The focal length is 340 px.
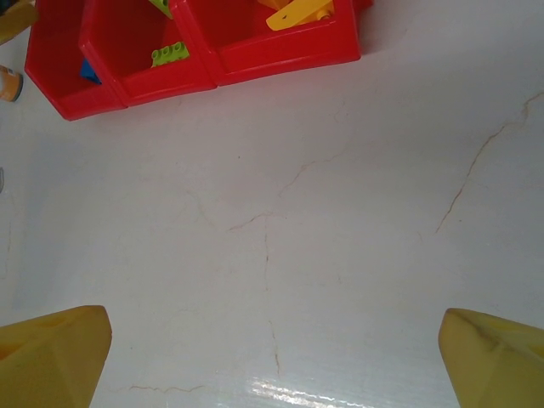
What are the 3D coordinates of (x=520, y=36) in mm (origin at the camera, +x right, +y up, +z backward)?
(146, 97, -193)

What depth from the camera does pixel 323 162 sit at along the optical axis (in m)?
0.247

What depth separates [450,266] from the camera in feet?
0.641

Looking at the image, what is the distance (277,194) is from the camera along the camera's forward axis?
0.866ft

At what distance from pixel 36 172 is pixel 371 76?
1.599 feet

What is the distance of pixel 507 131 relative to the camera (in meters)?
0.190

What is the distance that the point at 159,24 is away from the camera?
0.340 m

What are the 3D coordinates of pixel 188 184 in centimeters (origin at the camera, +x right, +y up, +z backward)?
(-7.8, 1.8, -31.7)

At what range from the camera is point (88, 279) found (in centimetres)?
38.2

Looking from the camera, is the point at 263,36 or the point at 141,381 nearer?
the point at 263,36

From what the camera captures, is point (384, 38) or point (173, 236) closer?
point (384, 38)

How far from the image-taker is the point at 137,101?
0.335 metres

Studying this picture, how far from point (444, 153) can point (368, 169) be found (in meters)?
0.048

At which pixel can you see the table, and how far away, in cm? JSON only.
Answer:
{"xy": [340, 212], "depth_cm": 23.5}

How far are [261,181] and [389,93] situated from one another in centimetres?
11.5

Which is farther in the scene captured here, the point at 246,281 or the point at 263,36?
the point at 246,281

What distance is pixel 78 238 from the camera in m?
0.404

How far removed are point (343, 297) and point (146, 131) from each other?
27.1cm
